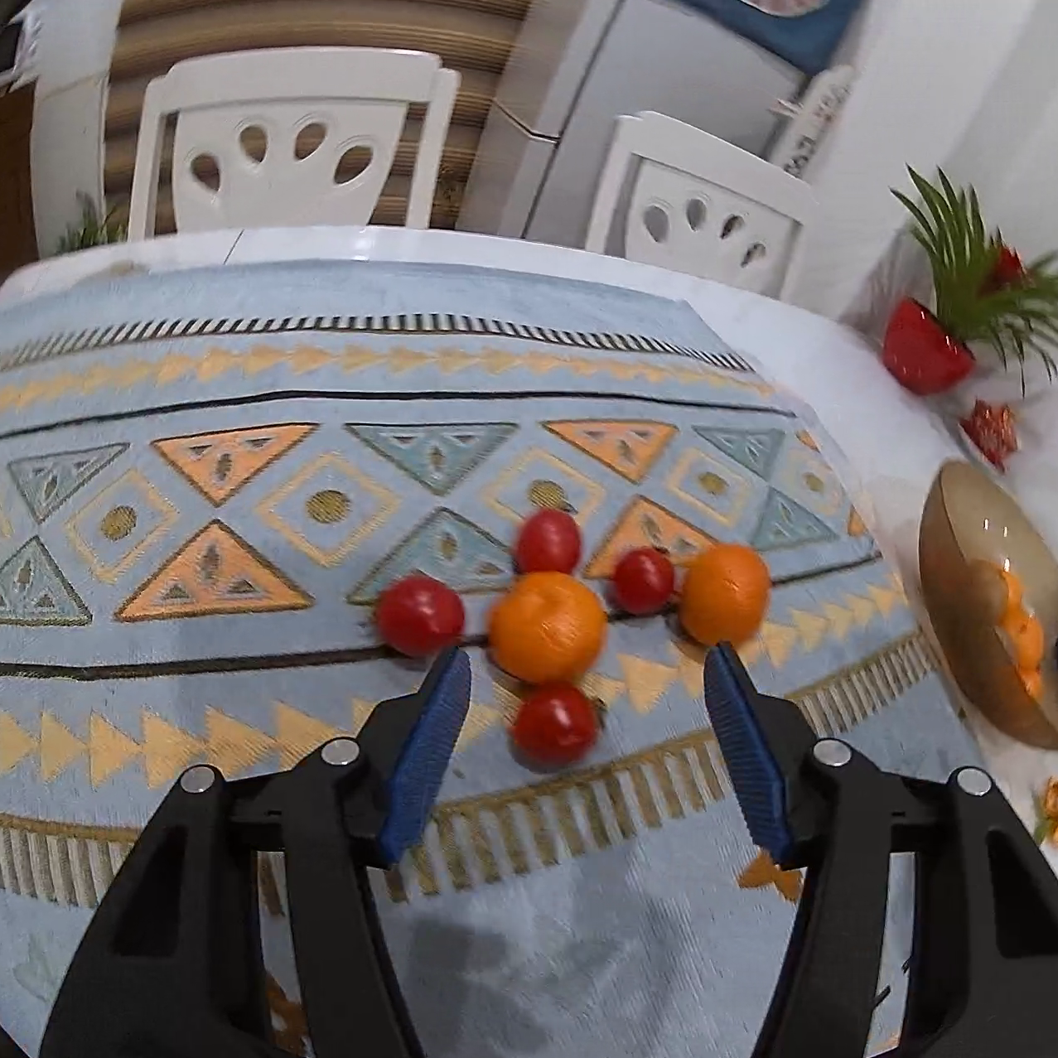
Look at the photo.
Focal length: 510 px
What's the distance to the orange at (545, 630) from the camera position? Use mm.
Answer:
167 mm.
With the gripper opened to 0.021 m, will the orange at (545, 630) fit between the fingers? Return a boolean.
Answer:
False
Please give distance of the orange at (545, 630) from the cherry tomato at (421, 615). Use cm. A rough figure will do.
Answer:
4 cm.
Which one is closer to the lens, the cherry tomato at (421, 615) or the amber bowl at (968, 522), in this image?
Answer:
The cherry tomato.
